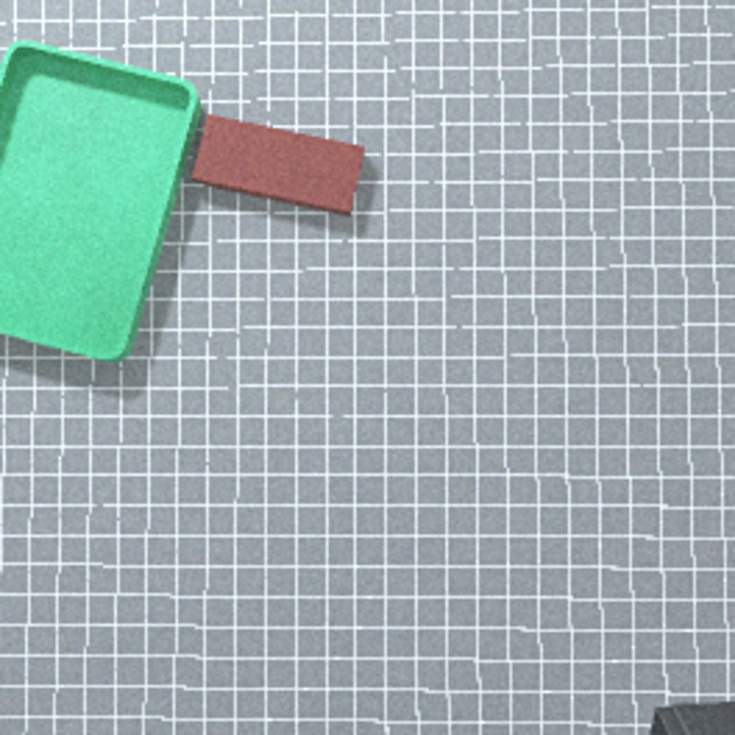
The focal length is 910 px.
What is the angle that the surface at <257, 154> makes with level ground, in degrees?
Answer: 0°
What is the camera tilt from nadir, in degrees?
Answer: 7°
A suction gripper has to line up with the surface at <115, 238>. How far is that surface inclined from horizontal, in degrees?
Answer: 0°
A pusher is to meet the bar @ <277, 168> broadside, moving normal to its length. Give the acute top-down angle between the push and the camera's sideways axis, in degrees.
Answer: 80°
